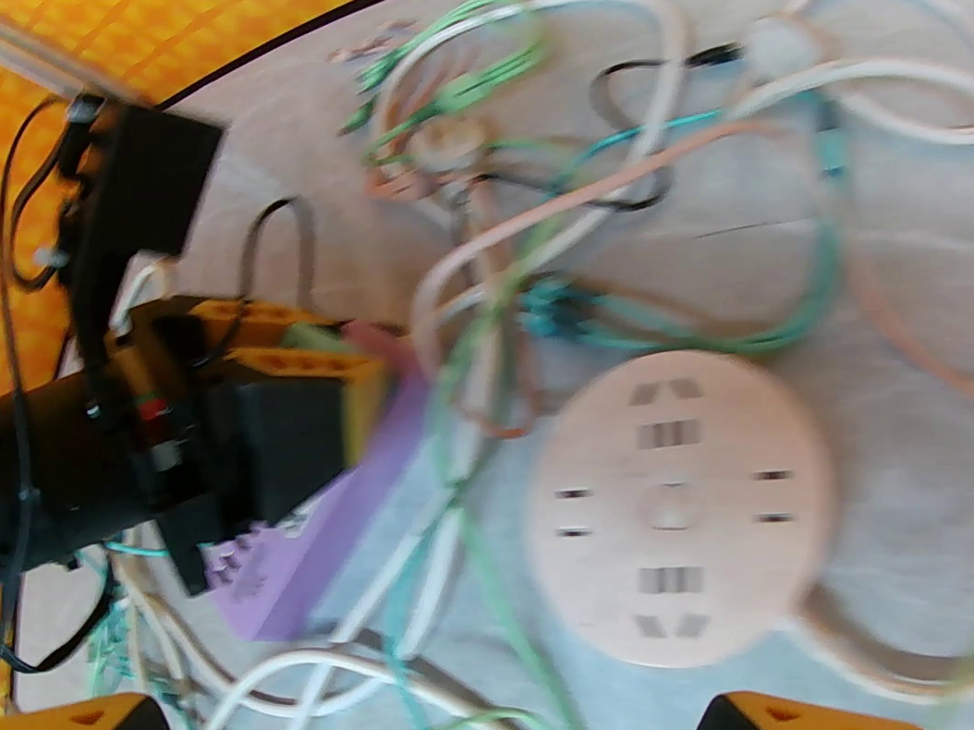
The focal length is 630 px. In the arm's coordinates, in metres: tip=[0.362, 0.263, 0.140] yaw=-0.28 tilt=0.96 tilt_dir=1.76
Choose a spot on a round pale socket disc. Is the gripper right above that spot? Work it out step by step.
Round pale socket disc: pixel (670, 505)
Spot straight below the gripper: (616, 666)
Gap right in the image ≈ 0.021 m
Gap up in the image ≈ 0.049 m
Image right, in the arm's axes = (cos(yaw), sin(yaw)) = (cos(-0.28), sin(-0.28)) = (0.961, -0.276)
Image up, in the arm's axes = (-sin(yaw), cos(yaw)) = (0.276, 0.961)
Move = gap right × image right + gap up × image up = 0.021 × (0.961, -0.276) + 0.049 × (0.276, 0.961) = (0.034, 0.041) m
Target = tip + move = (0.362, 0.263) + (0.034, 0.041) = (0.396, 0.304) m
Length of the move = √(0.034² + 0.041²) = 0.053 m
Lined up (within 0.02 m)? 0.053 ≥ 0.02, so no
